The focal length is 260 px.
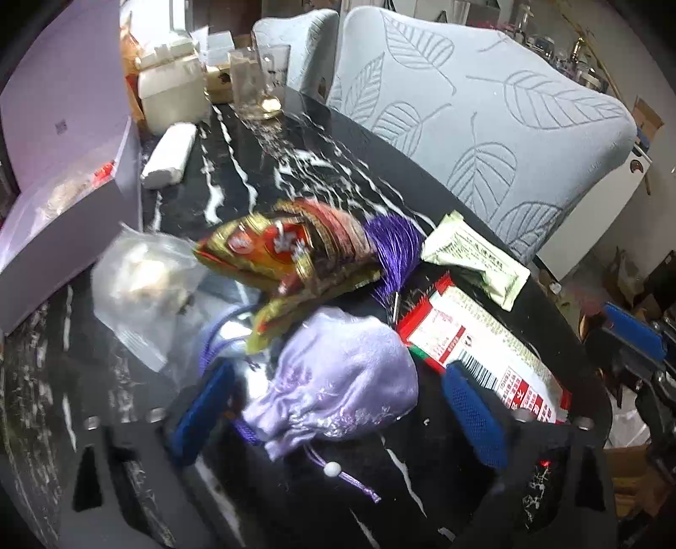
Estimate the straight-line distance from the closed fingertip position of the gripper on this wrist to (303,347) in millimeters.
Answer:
39

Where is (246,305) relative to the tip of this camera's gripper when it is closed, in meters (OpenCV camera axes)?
(-0.051, -0.023, 0.009)

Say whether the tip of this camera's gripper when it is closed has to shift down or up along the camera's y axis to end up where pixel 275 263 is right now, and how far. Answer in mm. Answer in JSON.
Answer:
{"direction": "up", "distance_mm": 44}

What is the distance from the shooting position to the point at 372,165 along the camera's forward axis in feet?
0.774

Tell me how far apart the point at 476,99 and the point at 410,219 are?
20.2 centimetres

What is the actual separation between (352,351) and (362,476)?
0.064 meters

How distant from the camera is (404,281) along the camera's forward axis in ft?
0.444

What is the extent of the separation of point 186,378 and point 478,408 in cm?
13.3

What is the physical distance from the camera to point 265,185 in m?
0.203

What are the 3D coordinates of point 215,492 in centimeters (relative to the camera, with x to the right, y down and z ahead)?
(-5.7, 9.7, 8.3)

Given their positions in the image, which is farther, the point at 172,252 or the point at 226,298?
the point at 226,298

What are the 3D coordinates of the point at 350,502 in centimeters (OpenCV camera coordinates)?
(0.6, 9.9, 8.8)

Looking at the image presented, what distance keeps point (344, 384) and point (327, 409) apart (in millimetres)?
11

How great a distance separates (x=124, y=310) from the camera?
107mm

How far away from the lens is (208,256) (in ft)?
0.354

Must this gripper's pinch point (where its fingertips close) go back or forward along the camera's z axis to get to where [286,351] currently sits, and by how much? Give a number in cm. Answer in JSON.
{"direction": "back", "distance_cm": 3.2}

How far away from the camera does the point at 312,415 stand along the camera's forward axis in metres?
0.085

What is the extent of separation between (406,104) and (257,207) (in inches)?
10.50

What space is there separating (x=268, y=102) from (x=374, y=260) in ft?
0.971

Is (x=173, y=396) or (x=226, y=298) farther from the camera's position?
(x=226, y=298)

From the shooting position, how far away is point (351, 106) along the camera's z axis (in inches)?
13.66

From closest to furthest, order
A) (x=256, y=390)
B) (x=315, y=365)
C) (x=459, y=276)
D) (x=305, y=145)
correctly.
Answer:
(x=315, y=365) → (x=256, y=390) → (x=459, y=276) → (x=305, y=145)

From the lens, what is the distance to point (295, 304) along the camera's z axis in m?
0.104

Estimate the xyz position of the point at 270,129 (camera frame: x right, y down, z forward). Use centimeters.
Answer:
(-8.2, -19.6, 27.4)

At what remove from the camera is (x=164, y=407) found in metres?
0.102

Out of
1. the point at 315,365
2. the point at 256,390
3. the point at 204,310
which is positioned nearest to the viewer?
the point at 315,365

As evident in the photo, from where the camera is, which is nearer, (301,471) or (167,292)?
(301,471)
